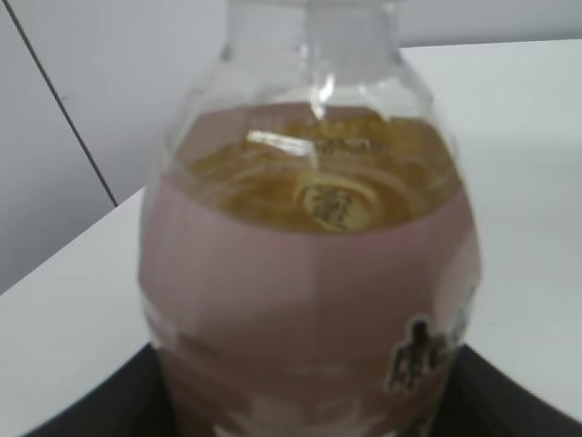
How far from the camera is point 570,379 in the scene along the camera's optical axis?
0.221 metres

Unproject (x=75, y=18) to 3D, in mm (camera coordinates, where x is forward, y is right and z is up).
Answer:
(472, -222, 206)

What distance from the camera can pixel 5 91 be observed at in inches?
17.20

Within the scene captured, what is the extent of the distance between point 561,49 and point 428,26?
0.548ft

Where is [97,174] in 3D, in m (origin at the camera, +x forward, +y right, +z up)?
(0.534, -0.224, 0.051)

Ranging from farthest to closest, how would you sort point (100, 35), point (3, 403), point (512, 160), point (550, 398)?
point (100, 35) > point (512, 160) > point (3, 403) > point (550, 398)

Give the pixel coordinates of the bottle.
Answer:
(311,276)

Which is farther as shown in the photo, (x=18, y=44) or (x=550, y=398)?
(x=18, y=44)

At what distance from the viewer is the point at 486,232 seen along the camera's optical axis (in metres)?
0.312

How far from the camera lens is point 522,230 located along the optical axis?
1.006 ft

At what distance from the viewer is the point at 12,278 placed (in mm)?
473

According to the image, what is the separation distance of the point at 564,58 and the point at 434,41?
0.572 feet

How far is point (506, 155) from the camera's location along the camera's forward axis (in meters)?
0.379

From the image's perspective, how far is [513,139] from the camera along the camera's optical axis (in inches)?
15.59

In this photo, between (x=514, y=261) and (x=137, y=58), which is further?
(x=137, y=58)

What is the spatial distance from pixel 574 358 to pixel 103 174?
1.586 feet

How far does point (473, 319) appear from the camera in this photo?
0.259m

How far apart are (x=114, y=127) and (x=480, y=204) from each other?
40.5 centimetres
